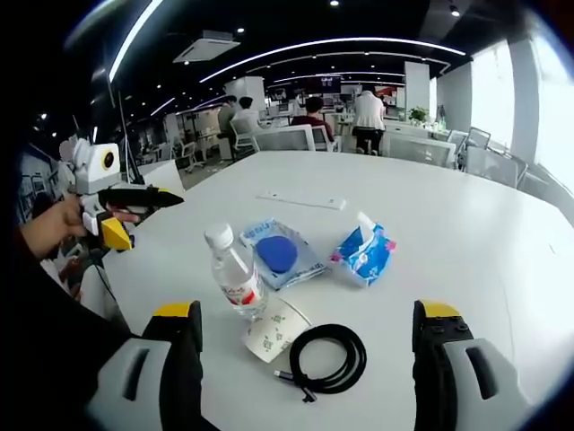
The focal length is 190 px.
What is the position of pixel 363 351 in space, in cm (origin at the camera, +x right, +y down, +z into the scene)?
(8.7, 18.9, 21.2)

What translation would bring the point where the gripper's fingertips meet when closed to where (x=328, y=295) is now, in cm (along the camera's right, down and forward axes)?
(3.5, 8.2, 18.9)

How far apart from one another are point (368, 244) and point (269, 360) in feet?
0.805

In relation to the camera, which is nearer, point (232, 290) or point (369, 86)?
point (232, 290)

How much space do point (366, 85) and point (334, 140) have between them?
377.2 centimetres

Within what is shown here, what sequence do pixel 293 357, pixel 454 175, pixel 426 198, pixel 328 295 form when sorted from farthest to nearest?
pixel 454 175, pixel 426 198, pixel 328 295, pixel 293 357

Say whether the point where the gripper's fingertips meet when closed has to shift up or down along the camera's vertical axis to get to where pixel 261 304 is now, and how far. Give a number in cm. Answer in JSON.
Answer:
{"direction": "down", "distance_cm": 7.0}

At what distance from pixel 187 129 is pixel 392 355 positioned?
616.6 cm

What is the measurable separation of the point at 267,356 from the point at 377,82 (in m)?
6.260

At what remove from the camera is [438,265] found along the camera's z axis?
12.88 inches

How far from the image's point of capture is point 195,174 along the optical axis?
3542 mm

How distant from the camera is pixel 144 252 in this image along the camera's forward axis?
0.447 m

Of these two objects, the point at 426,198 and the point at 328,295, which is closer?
the point at 328,295

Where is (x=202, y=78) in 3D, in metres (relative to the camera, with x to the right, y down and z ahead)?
(-3.108, -4.345, 4.065)

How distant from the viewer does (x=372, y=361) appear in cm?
20.4

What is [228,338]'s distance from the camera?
0.833 feet

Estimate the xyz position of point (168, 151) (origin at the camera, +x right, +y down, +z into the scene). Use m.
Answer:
(-3.430, -1.722, 3.733)

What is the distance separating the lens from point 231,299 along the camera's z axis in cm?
22.7

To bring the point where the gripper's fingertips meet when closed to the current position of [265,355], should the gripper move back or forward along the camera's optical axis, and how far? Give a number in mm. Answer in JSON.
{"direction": "forward", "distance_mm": 66}

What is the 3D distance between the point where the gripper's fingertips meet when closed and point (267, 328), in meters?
0.129

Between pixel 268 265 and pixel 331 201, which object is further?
pixel 331 201

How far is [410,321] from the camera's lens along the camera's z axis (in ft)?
0.800

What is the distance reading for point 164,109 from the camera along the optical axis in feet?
12.767

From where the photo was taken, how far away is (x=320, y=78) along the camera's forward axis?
281.4cm

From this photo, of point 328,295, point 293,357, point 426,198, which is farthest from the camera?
point 426,198

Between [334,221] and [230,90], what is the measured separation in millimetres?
5658

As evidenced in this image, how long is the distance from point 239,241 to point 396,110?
16.114 ft
